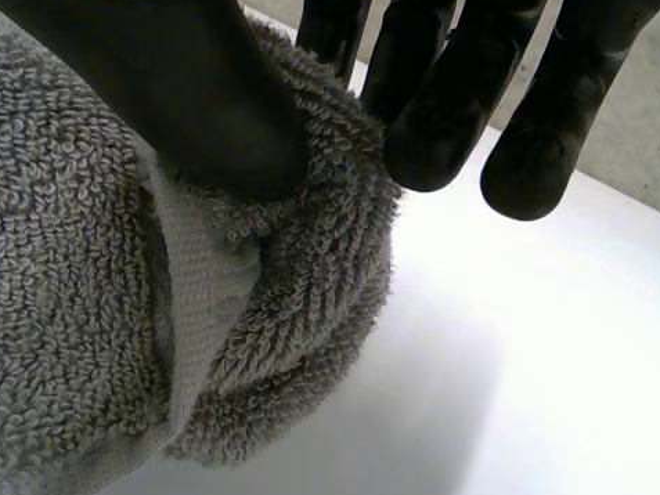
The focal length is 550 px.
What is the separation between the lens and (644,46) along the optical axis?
0.56m

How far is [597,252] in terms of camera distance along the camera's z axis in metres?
0.43

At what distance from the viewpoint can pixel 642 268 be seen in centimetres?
43.3

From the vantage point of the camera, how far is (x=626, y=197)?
1.965ft

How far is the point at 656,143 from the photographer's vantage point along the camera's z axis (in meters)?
0.58

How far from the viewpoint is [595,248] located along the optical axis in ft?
1.42
